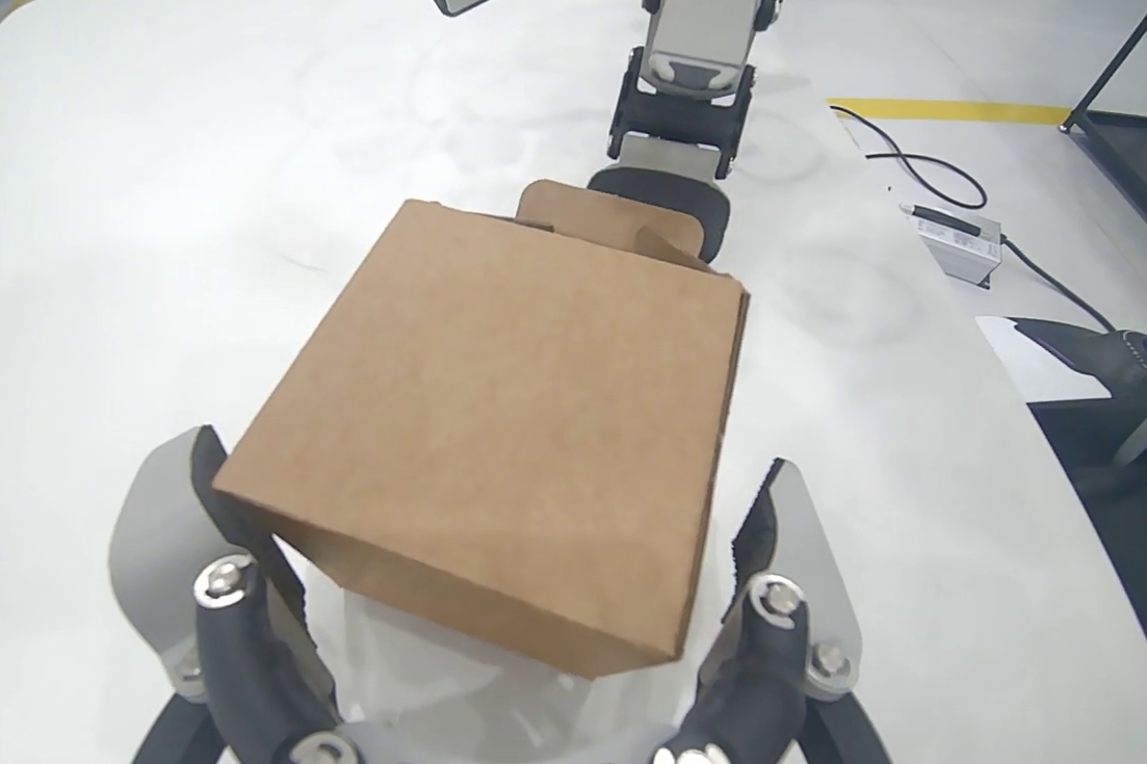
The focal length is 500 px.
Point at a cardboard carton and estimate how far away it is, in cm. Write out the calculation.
Location: (490, 442)
Edges: (319, 327), (713, 477)
Apparent size = sqrt((713 - 319)^2 + (477 - 327)^2) = 422 px
Actual size ≈ 7.9 cm
Distance from the camera = focal length * actual size / apparent size = 500 * 7.9 / 422 = 9.4 cm
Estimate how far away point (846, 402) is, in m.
0.191
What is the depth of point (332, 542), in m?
0.088
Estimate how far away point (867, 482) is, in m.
0.174
